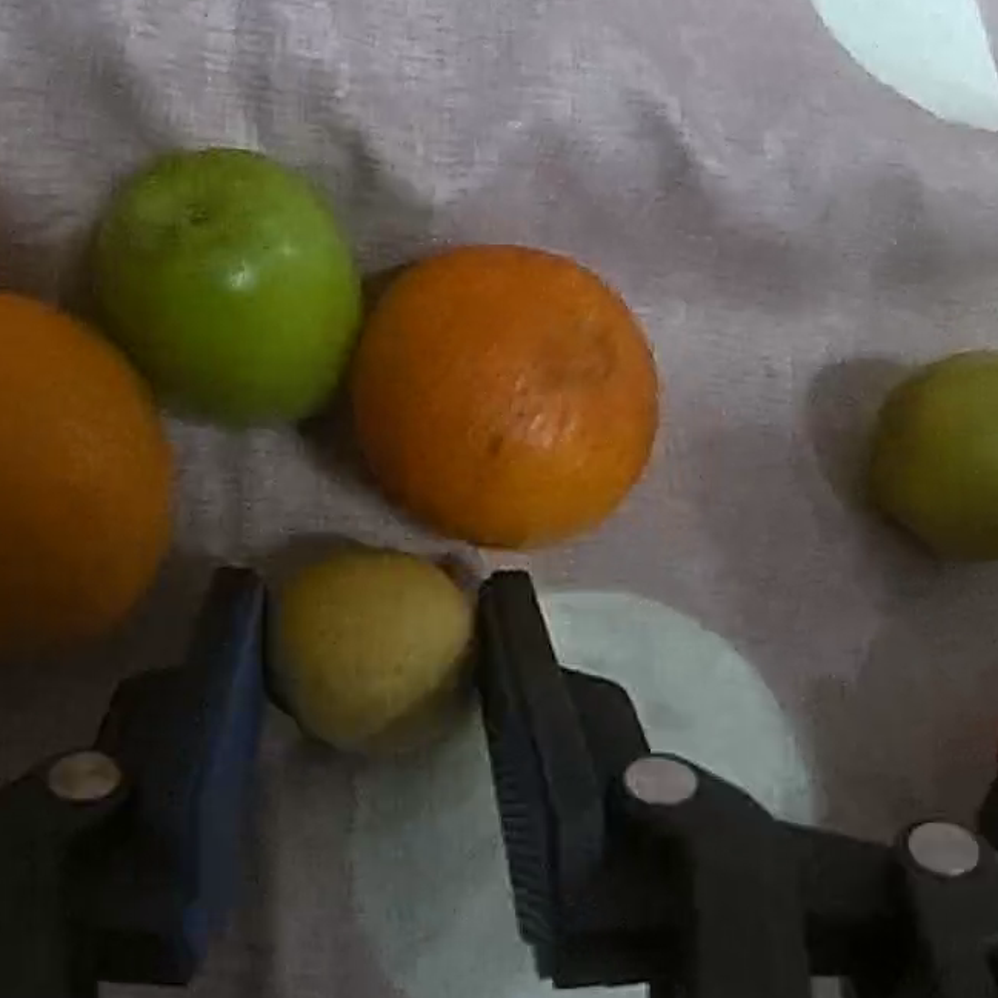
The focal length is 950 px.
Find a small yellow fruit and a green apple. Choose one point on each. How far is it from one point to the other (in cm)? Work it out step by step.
Small yellow fruit: at (369, 648), depth ≈ 10.5 cm
Green apple: at (228, 286), depth ≈ 11.0 cm
Difference in the image plane ≈ 4.5 cm
Depth difference = 11.0 - 10.5 = 0.5 cm
Total distance = √(difference in the image plane² + depth difference²) = √(4.5² + 0.5²) = 4.5 cm
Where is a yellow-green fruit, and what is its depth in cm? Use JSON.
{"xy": [991, 454], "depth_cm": 12.6}
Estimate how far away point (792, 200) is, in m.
0.14
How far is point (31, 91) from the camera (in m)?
0.11
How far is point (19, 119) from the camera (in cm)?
11.4
